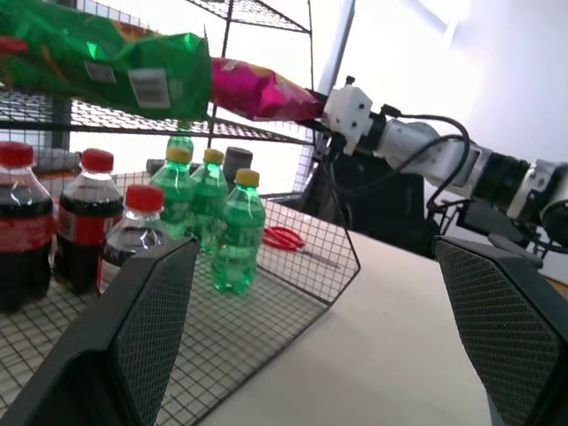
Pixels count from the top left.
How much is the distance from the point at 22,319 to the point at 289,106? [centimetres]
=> 31 cm
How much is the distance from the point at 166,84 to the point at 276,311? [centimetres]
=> 30 cm
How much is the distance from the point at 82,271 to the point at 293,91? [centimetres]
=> 28 cm
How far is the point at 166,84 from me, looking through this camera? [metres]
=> 0.22 m
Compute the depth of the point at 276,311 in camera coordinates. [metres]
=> 0.44 m
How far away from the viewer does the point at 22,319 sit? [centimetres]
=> 32 cm
